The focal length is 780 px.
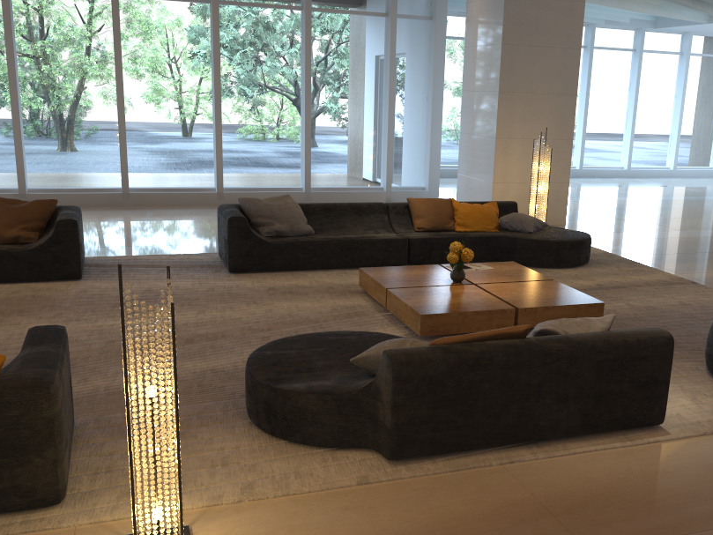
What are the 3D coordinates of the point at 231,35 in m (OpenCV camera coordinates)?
(-1.87, -3.50, 12.15)

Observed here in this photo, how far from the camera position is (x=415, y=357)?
3782 millimetres

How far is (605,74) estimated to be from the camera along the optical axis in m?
18.3

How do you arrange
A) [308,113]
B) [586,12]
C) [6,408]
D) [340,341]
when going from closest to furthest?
[6,408]
[340,341]
[308,113]
[586,12]

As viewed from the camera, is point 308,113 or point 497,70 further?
point 308,113

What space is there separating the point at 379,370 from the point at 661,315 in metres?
3.76

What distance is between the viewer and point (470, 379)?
3857mm

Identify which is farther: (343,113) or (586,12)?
(586,12)

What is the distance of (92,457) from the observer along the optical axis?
12.9 ft

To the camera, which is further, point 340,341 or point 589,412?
point 340,341

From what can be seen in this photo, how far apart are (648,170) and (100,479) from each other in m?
17.8

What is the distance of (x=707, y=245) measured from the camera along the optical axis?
10.1m

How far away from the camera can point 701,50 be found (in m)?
19.0

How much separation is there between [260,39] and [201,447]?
30.7 feet

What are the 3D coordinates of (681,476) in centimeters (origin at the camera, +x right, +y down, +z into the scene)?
(163, 105, 378)

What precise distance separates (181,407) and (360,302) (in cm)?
259

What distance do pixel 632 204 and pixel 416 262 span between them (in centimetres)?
727

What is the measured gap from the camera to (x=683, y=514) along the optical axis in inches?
135

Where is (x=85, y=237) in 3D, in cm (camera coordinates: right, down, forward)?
(-319, -35, 958)

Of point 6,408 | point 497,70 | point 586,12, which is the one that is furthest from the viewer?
point 586,12

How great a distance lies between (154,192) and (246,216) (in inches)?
167

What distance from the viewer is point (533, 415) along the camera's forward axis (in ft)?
13.2

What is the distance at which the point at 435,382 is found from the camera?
3804 mm
